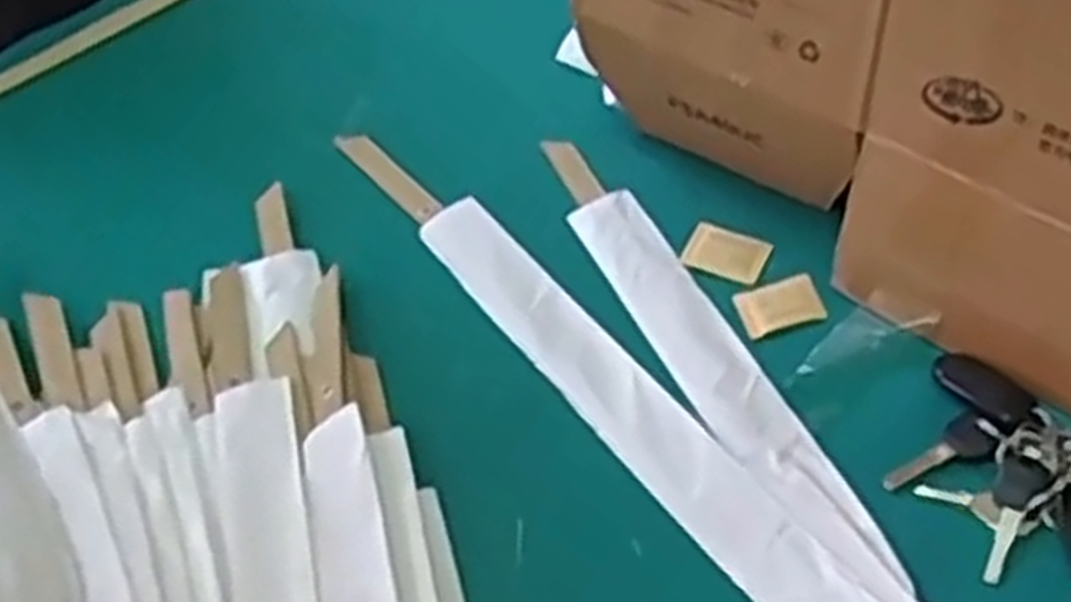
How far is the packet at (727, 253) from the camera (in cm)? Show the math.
Endpoints: (687, 241), (764, 267)
Actual size: about 5.0 cm
Size in pixels = sqrt((764 - 687)^2 + (267 - 241)^2) = 81 px
Focal length: about 1260 px
Depth = focal length * actual size / size in pixels = 1260 * 5.0 / 81 = 77.8 cm
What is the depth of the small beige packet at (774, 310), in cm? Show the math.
Endpoints: (740, 318), (819, 294)
Actual size: about 4.8 cm
Size in pixels = sqrt((819 - 740)^2 + (318 - 294)^2) = 83 px
Depth = focal length * actual size / size in pixels = 1260 * 4.8 / 83 = 72.9 cm
